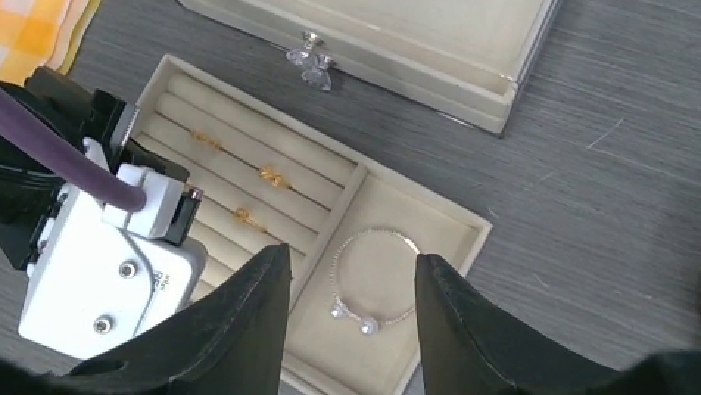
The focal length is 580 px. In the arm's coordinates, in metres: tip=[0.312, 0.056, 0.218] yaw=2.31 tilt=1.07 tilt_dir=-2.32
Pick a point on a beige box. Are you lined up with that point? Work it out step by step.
Beige box: pixel (237, 143)
Where the gripper would land if lowered straight down: (405, 287)
Offset right in the picture ≈ -0.102 m
Offset up in the picture ≈ 0.088 m
Picture right, in the arm's axes = (cos(yaw), sin(yaw)) = (cos(2.31), sin(2.31)) = (-0.674, 0.739)
Picture up, in the arm's axes = (-sin(yaw), cos(yaw)) = (-0.739, -0.674)
Move = offset right * picture right + offset up * picture up = -0.102 * (-0.674, 0.739) + 0.088 * (-0.739, -0.674) = (0.004, -0.135) m
New position = tip + move = (0.312, 0.056) + (0.004, -0.135) = (0.316, -0.079) m
Length of the move = sqrt(0.004^2 + (-0.135)^2) = 0.135 m
Lined up (within 0.02 m)? 0.135 >= 0.02, so no
